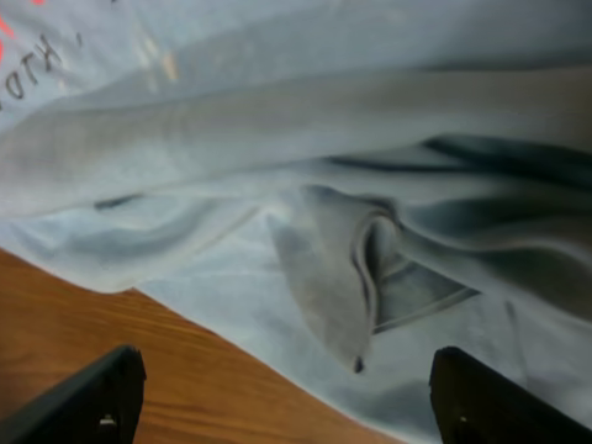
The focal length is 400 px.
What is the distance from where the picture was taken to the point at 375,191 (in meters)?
0.130

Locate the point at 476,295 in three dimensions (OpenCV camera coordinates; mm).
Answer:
(64, 26, 143)

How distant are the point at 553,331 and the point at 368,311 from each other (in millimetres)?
62

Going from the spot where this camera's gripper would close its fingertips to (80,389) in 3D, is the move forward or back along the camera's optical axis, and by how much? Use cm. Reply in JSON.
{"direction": "back", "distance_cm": 2.7}

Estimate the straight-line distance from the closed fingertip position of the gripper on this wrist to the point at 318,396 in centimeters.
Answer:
11.5

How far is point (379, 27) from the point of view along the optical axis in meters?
0.126

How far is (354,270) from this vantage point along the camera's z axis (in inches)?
5.68

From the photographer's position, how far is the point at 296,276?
0.157 m

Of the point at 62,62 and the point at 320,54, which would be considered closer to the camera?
the point at 320,54

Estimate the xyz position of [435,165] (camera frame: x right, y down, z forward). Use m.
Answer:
(0.043, -0.017, 0.123)

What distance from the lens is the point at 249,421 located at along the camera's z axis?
0.745ft

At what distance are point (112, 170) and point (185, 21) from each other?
0.064m

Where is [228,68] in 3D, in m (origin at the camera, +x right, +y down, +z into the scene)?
(-0.026, -0.059, 0.152)

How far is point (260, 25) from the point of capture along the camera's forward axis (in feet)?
0.462

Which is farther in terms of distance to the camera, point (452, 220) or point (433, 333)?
point (433, 333)

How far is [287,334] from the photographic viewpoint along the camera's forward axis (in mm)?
189

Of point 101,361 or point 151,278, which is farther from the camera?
point 151,278

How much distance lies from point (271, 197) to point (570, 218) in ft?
0.304

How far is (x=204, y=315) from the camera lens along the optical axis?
8.22 inches

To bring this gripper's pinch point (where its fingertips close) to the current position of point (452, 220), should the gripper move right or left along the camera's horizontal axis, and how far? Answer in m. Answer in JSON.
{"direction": "right", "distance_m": 0.051}

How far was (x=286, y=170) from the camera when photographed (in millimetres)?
130

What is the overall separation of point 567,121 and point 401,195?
0.047 meters

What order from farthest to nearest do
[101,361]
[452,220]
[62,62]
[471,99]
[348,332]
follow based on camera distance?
[62,62], [348,332], [452,220], [471,99], [101,361]

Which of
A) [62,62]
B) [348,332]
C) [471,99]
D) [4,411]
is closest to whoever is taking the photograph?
[471,99]

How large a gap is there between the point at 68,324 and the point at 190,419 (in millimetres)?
110

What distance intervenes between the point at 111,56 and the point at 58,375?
0.866ft

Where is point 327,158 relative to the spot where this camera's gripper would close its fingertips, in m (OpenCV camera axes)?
(0.012, -0.054, 0.031)
